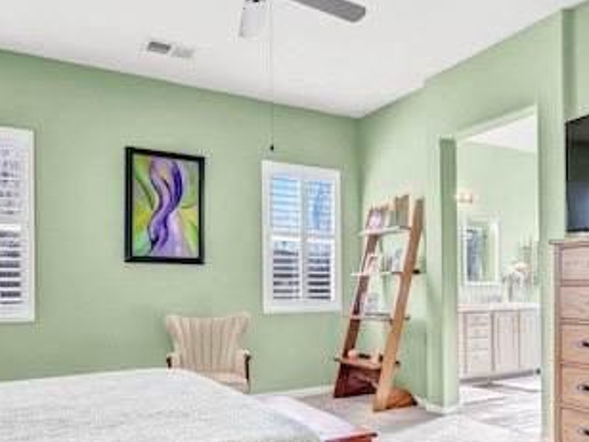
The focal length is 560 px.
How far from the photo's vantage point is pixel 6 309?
4.29 meters

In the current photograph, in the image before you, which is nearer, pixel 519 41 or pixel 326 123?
pixel 519 41

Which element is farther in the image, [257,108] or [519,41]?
[257,108]

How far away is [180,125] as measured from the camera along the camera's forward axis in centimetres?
518

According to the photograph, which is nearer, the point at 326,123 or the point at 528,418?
the point at 528,418

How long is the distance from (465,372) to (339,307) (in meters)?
1.73

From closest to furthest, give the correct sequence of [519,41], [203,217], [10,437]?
[10,437]
[519,41]
[203,217]

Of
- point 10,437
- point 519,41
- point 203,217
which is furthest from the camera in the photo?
point 203,217

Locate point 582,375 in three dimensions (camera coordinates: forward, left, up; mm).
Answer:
(3054, -1644, -887)

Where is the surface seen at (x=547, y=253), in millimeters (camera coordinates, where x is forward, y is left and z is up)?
(3706, -1711, -228)

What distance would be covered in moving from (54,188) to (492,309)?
4788 mm

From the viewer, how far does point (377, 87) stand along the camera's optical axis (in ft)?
17.2

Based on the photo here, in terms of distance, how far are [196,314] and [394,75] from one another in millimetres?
2727

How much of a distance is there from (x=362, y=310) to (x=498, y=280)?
2465 mm

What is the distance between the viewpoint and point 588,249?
311 centimetres

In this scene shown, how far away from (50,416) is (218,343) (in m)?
2.57

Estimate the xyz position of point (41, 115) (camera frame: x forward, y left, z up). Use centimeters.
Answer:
(461, 197, 80)

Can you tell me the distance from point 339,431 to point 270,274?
9.40 feet

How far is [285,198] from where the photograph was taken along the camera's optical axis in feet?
18.5

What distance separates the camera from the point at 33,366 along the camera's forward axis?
14.2ft

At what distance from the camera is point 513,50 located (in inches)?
164

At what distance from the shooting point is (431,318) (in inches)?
193

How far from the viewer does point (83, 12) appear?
3.92m
